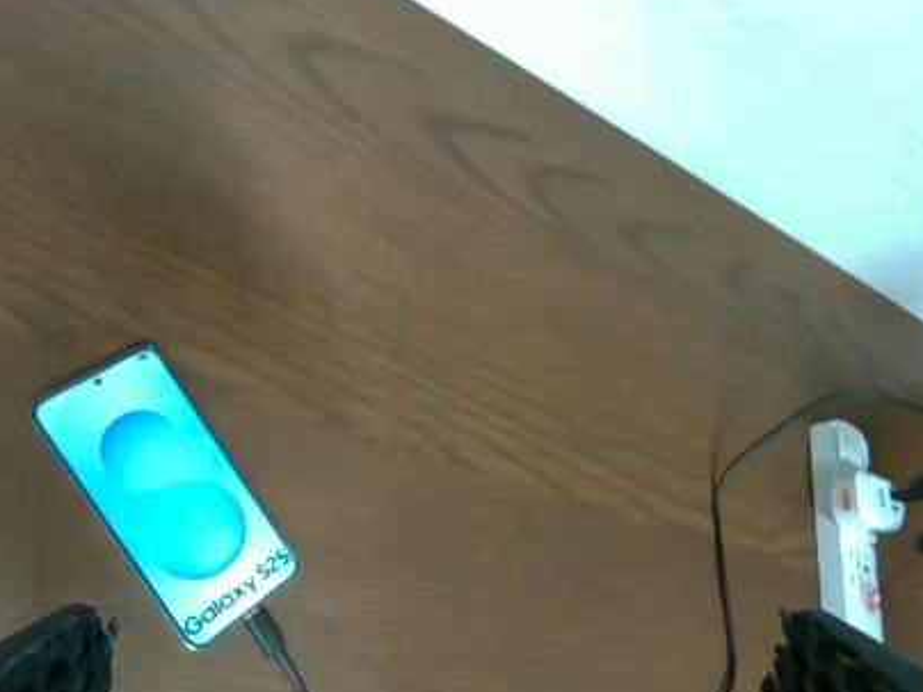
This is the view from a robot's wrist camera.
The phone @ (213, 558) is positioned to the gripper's left.
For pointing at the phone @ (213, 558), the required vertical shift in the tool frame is down.
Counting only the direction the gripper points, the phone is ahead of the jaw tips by 232 millimetres.
